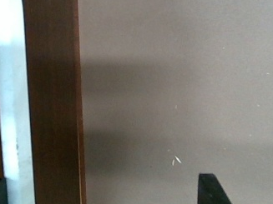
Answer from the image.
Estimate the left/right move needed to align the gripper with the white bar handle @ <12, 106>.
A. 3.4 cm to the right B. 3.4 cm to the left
B
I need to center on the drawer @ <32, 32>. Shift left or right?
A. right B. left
B
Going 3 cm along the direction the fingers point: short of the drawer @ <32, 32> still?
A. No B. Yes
B
